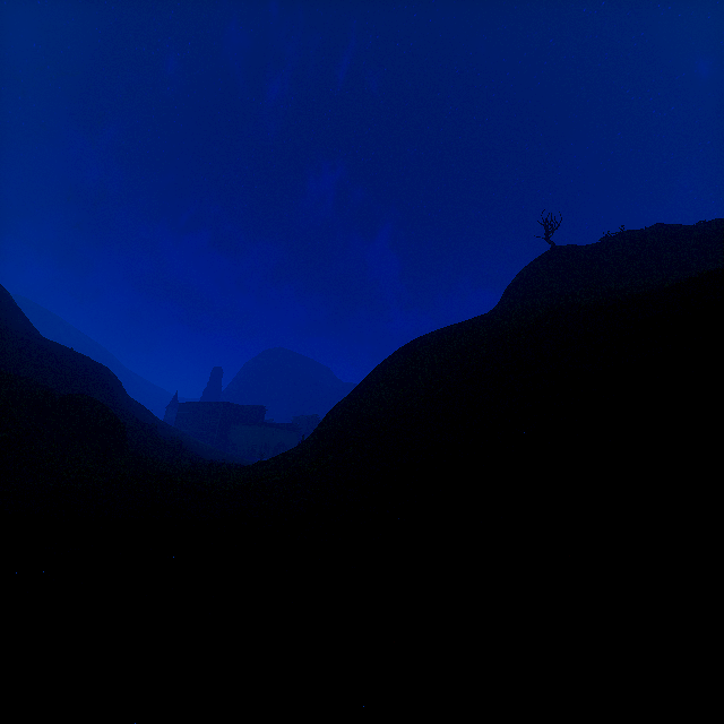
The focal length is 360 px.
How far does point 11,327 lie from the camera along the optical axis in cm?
3906

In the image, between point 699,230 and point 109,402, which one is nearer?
point 699,230

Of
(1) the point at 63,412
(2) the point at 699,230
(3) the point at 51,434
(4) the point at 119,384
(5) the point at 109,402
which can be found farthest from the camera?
(4) the point at 119,384

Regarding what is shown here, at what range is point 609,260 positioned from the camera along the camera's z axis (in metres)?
26.5

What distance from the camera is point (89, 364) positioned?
40.1m

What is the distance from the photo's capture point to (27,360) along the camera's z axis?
32.2 meters

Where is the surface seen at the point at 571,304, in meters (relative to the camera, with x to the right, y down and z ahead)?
(9.71, -2.64, 16.75)

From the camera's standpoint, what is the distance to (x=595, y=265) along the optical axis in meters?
26.6

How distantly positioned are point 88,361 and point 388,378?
122 feet

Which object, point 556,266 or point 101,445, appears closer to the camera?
point 101,445

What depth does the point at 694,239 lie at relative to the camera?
25828 millimetres

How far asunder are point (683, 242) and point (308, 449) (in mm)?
29944

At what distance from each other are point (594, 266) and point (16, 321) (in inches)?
2363

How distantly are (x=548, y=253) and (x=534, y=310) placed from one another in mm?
14919

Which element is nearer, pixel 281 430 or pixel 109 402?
pixel 109 402

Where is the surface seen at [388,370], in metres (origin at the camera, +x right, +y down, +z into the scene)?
(1.72, 0.55, 23.42)

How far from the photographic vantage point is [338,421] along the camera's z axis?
20.9m

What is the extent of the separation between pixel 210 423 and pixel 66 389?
45.9m

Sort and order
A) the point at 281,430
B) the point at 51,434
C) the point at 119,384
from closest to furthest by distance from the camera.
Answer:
the point at 51,434 < the point at 119,384 < the point at 281,430

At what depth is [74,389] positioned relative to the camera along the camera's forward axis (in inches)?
1308

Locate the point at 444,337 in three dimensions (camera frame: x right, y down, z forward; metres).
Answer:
(5.23, -1.55, 23.06)

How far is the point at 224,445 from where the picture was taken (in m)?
76.1

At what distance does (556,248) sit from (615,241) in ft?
13.9
